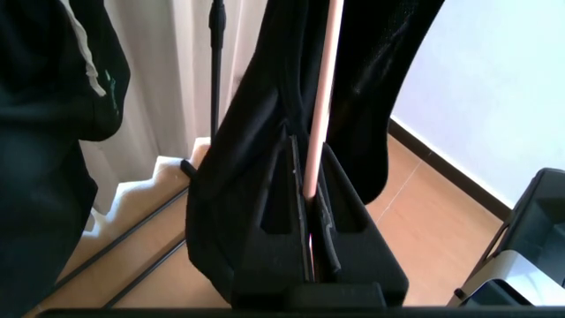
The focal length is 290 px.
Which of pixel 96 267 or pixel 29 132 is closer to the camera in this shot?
pixel 29 132

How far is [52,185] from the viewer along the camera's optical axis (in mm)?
366

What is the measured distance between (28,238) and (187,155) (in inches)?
36.07

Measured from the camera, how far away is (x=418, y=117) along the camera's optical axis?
148.6cm

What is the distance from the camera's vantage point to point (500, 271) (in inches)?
13.14

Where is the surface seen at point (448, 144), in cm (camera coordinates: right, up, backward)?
(85.7, 7.5, -145.0)

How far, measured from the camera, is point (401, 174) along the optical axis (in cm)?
150.6

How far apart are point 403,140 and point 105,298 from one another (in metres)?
1.546

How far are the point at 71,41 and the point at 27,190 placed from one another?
18.2cm

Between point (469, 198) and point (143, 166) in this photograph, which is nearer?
point (143, 166)

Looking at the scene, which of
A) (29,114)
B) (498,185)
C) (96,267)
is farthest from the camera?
(498,185)

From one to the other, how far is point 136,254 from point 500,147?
159.0 centimetres

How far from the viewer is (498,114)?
1.214 m

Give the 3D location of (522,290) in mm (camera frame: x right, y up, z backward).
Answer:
(275, -148, -321)

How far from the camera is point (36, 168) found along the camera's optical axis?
0.322m

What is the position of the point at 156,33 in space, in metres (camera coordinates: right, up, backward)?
(-0.313, 0.322, -0.730)

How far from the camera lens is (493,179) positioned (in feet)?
4.549

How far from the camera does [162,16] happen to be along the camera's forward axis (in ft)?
2.279

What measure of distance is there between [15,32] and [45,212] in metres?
0.207

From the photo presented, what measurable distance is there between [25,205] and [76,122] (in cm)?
12.2

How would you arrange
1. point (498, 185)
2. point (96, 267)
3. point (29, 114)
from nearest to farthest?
1. point (29, 114)
2. point (96, 267)
3. point (498, 185)

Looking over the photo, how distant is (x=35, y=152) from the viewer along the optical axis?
31.6cm

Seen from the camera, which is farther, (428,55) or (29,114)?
(428,55)
